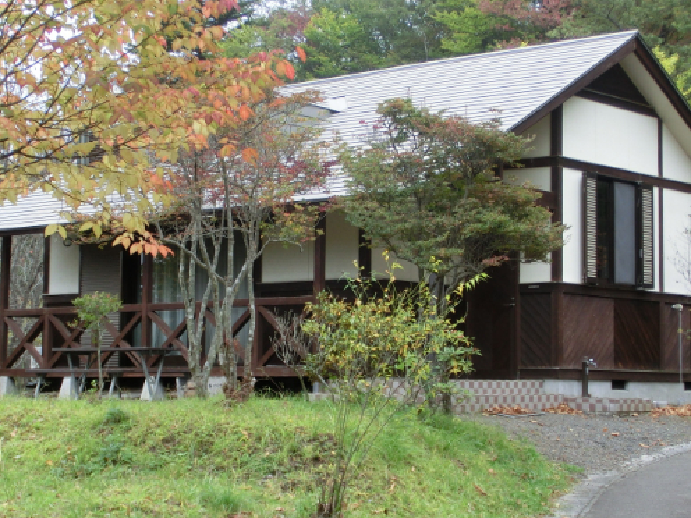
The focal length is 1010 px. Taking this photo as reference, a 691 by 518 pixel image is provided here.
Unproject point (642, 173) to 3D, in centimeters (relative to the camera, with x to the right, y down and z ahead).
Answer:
(528, -152, 1807)

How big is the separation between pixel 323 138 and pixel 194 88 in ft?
34.8

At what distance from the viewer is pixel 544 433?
13.2 m

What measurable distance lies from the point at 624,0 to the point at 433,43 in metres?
8.80

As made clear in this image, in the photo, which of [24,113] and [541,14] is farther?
[541,14]

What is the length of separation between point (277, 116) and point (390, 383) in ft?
15.3

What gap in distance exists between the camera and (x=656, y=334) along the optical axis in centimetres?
1799

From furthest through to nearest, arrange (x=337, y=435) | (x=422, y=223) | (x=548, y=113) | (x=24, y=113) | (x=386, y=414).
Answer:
(x=548, y=113) > (x=422, y=223) > (x=386, y=414) > (x=337, y=435) > (x=24, y=113)

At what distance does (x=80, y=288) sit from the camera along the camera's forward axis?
18206mm

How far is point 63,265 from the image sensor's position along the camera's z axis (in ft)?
61.2

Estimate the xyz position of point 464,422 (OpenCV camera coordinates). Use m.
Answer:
(1.37, 1.89, 11.69)

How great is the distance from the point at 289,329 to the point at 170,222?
2238 mm

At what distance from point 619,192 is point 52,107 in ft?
44.6

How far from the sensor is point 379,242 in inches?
520

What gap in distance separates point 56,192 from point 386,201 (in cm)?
783

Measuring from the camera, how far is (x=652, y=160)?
1836 cm

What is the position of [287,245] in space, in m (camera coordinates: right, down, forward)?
(-0.92, -0.21, 16.00)

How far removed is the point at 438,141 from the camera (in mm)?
12717

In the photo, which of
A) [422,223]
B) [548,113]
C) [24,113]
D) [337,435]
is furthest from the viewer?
[548,113]

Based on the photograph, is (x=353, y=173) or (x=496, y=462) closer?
(x=496, y=462)

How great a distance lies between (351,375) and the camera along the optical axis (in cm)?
831

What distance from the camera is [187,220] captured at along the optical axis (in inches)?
552

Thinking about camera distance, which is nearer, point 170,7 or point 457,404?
point 170,7
